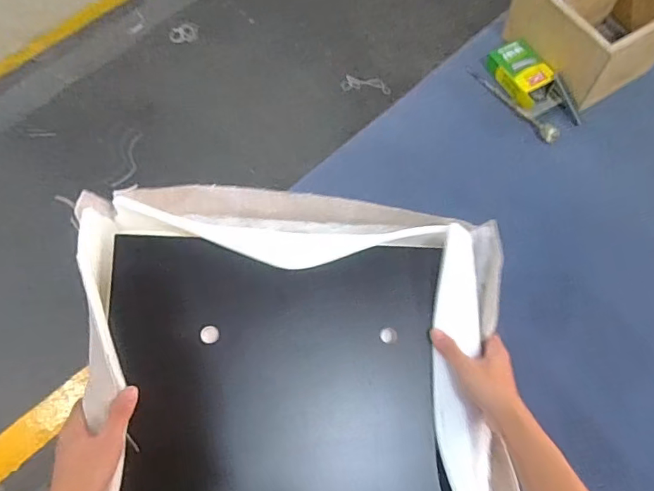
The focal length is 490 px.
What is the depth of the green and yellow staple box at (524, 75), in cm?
88.3
